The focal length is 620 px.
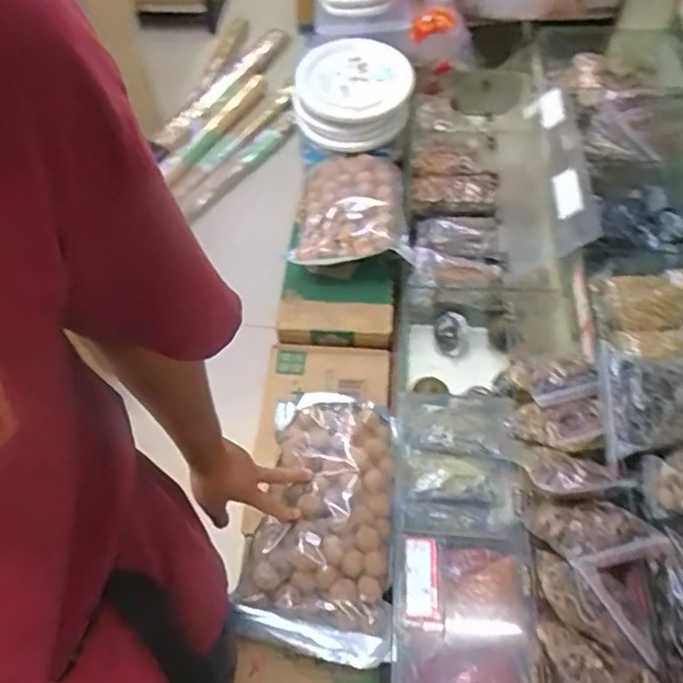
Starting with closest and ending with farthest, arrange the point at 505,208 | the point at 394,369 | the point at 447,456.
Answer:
1. the point at 447,456
2. the point at 394,369
3. the point at 505,208

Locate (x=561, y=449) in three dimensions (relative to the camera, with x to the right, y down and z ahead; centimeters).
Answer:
(26.4, 13.0, 75.4)

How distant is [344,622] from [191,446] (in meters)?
0.29

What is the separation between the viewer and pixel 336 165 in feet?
3.82

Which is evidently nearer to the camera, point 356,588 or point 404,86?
point 356,588

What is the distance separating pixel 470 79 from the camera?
4.683ft

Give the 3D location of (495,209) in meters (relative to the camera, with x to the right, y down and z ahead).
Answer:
(0.284, -0.244, 1.150)

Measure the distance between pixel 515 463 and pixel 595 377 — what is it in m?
0.16

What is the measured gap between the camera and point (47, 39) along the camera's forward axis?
23.8 centimetres

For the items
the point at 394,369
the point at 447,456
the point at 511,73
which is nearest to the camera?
the point at 447,456

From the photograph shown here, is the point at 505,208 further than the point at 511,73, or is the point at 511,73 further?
the point at 511,73

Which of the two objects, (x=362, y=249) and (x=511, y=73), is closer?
(x=362, y=249)

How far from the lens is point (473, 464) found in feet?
2.77

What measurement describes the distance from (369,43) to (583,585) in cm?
107.6

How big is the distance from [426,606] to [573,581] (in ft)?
0.59

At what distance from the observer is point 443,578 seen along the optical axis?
76.1 centimetres

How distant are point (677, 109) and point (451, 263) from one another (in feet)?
1.68

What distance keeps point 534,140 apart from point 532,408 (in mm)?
571

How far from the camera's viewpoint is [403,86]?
1225mm

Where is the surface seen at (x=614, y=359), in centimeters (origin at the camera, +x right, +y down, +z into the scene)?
(32.4, 2.1, 74.5)

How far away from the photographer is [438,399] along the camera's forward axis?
0.92 m

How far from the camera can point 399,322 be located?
3.421ft

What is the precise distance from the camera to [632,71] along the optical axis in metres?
1.25
